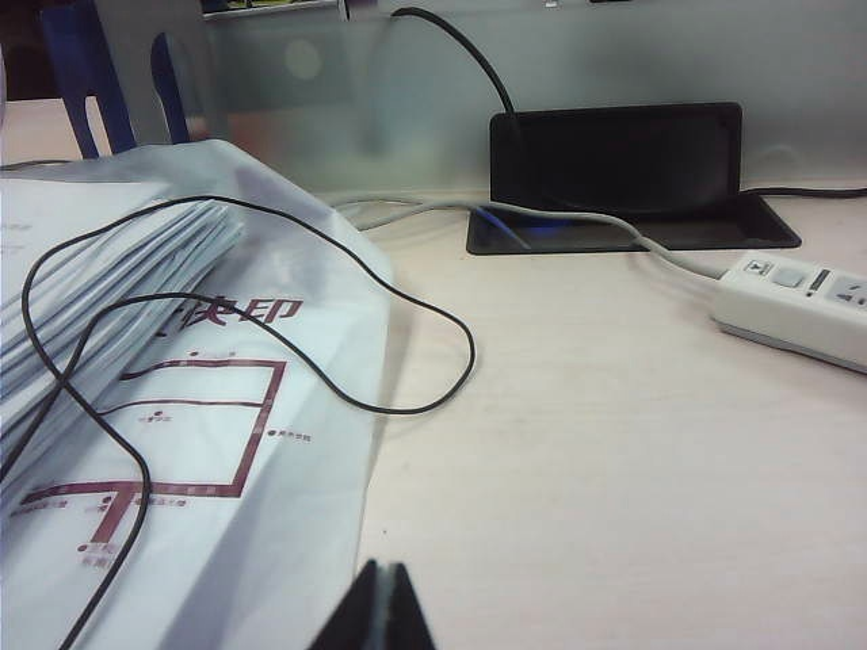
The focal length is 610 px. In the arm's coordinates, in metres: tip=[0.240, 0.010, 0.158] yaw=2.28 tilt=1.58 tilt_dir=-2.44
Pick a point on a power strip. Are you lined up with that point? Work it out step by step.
Power strip: at (805, 308)
Going straight down, the gripper lands: below the picture
Offset right in the picture ≈ 0.202 m
Offset up in the picture ≈ 0.249 m
Picture right, in the arm's axes = (cos(yaw), sin(yaw)) = (cos(2.28), sin(2.28)) = (-0.651, 0.759)
Picture up, in the arm's axes = (-sin(yaw), cos(yaw)) = (-0.759, -0.651)
Move = offset right × picture right + offset up × picture up = 0.202 × (-0.651, 0.759) + 0.249 × (-0.759, -0.651) = (-0.320, -0.009) m
Goal = tip + move = (0.240, 0.010) + (-0.320, -0.009) = (-0.080, 0.001) m
Length of the move = √((-0.320)² + (-0.009)²) = 0.320 m
Lined up (within 0.02 m)? 0.320 ≥ 0.02, so no
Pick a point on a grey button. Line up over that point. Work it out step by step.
Grey button: at (787, 276)
Going straight down, the gripper lands: below the picture
Offset right in the picture ≈ 0.207 m
Offset up in the picture ≈ 0.281 m
Picture right, in the arm's axes = (cos(yaw), sin(yaw)) = (cos(2.28), sin(2.28)) = (-0.651, 0.759)
Picture up, in the arm's axes = (-sin(yaw), cos(yaw)) = (-0.759, -0.651)
Move = offset right × picture right + offset up × picture up = 0.207 × (-0.651, 0.759) + 0.281 × (-0.759, -0.651) = (-0.348, -0.026) m
Goal = tip + move = (0.240, 0.010) + (-0.348, -0.026) = (-0.108, -0.016) m
Length of the move = √((-0.348)² + (-0.026)²) = 0.349 m
Lined up already (within 0.02 m)? 0.349 ≥ 0.02, so no
